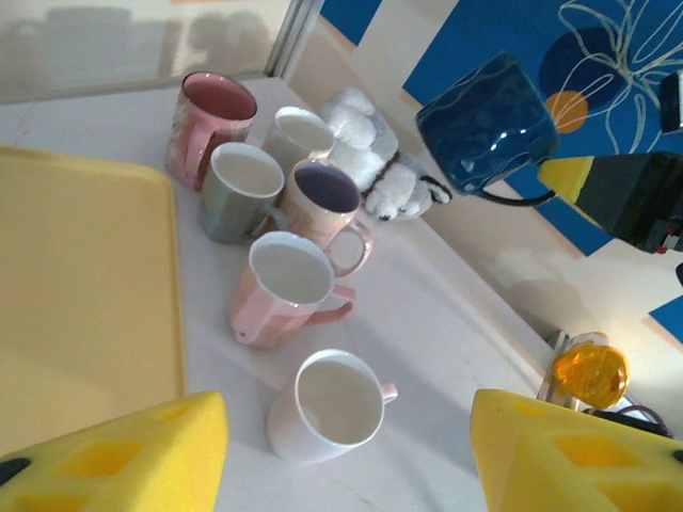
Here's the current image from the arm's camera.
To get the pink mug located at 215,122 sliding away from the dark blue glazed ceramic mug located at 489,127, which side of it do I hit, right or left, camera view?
Right
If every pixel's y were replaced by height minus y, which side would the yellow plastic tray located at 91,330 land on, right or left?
Left
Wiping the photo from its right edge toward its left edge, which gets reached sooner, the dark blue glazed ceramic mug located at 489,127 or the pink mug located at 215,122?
The dark blue glazed ceramic mug
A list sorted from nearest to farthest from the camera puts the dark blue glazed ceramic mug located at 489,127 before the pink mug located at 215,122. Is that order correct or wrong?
Correct
